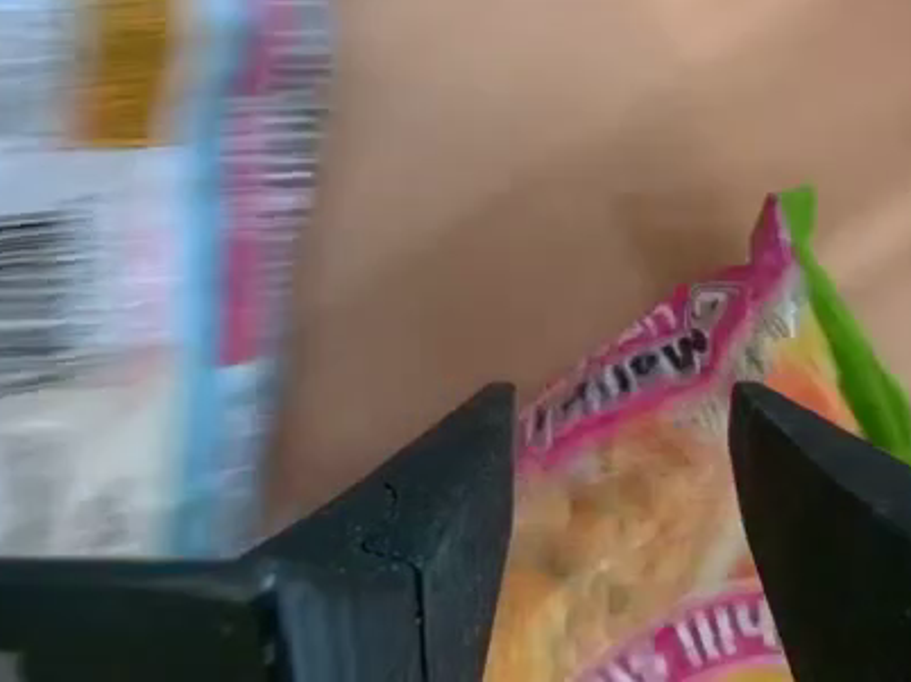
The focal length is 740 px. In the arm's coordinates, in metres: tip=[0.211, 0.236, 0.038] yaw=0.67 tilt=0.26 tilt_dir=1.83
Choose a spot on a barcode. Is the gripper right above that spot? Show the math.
Barcode: pixel (37, 275)
Going straight down, the gripper lands at: (583, 356)
Error right in the image ≈ -0.102 m
Error up in the image ≈ 0.018 m
Image right, in the arm's axes = (cos(yaw), sin(yaw)) = (cos(0.67), sin(0.67)) = (0.784, 0.621)
Image up, in the arm's axes = (-sin(yaw), cos(yaw)) = (-0.621, 0.784)
Move = error right * image right + error up * image up = -0.102 * (0.784, 0.621) + 0.018 * (-0.621, 0.784) = (-0.091, -0.049) m
New position = tip + move = (0.211, 0.236) + (-0.091, -0.049) = (0.120, 0.187) m
Distance to move = sqrt((-0.091)^2 + (-0.049)^2) = 0.103 m
Lined up (within 0.02 m)? 0.103 >= 0.02, so no
